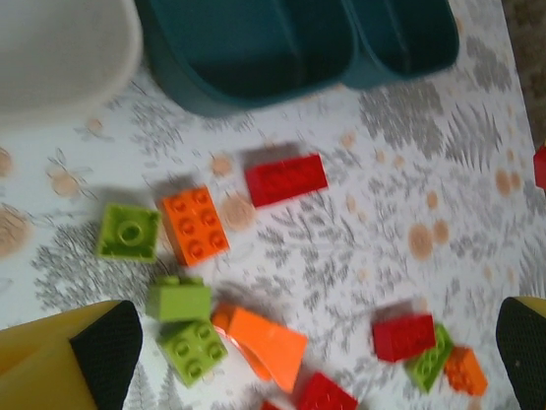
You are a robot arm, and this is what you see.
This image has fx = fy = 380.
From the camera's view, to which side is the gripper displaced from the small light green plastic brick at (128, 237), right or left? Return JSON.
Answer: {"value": "right"}
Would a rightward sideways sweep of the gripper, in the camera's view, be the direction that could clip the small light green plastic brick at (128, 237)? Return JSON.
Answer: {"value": "no"}
